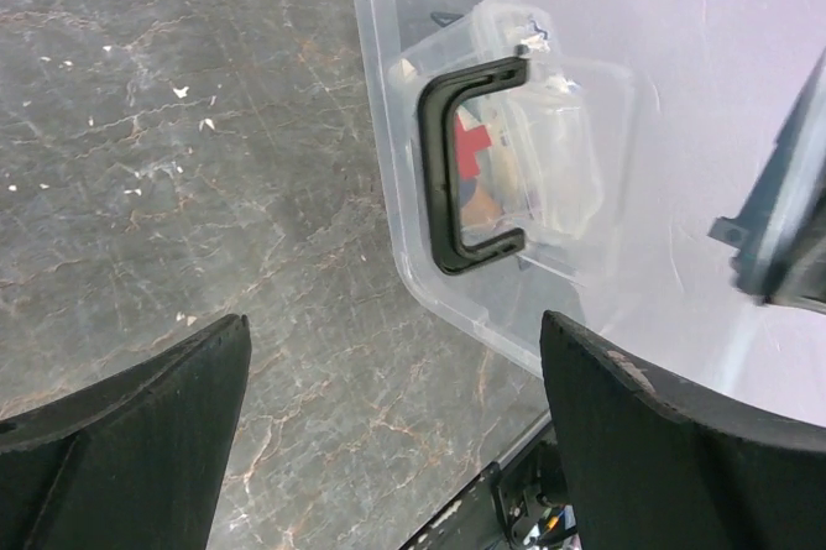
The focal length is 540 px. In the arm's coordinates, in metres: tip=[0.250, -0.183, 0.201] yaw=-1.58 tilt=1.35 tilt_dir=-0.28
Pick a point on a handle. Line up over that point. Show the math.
Handle: at (448, 167)
Going straight down, the gripper lands at: (100, 377)
Offset right in the image ≈ 0.024 m
Offset up in the image ≈ 0.057 m
Image right, in the arm's axes = (cos(yaw), sin(yaw)) = (cos(-1.58), sin(-1.58)) = (-0.009, -1.000)
Image up, in the arm's axes = (-sin(yaw), cos(yaw)) = (1.000, -0.009)
Move = offset right · image right + offset up · image up = 0.024 · (-0.009, -1.000) + 0.057 · (1.000, -0.009) = (0.057, -0.025) m
New position = tip + move = (0.250, -0.183) + (0.057, -0.025) = (0.307, -0.208) m
Distance to move = √(0.057² + (-0.025)²) = 0.062 m
Lined up before moving (within 0.02 m)? 0.062 ≥ 0.02, so no
